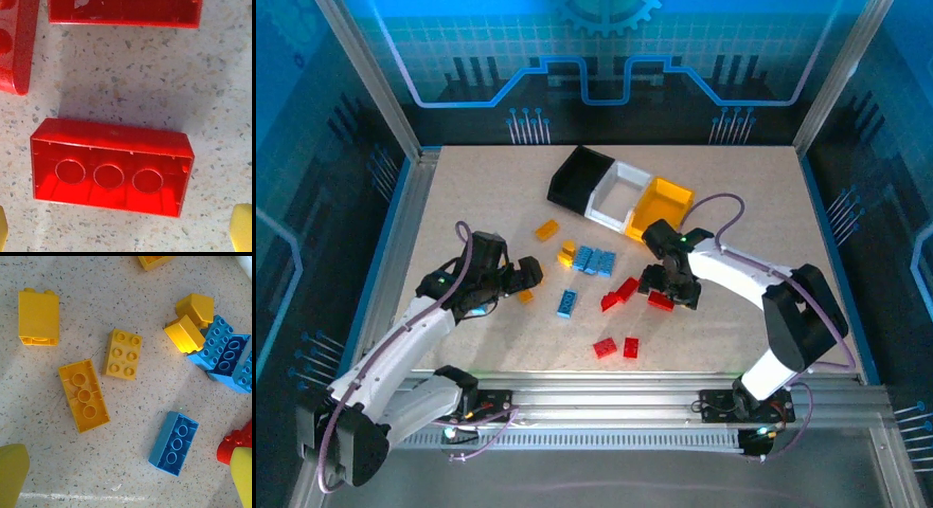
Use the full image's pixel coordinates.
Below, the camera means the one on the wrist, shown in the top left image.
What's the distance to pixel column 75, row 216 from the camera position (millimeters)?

147 millimeters

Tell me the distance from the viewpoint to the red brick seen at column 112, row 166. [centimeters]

11 centimeters

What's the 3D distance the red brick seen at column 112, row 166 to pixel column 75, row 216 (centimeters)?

5 centimeters

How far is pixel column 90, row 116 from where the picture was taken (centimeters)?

12 centimeters

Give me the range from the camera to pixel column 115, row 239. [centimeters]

15 centimeters

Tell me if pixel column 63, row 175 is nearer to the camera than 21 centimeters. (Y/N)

Y

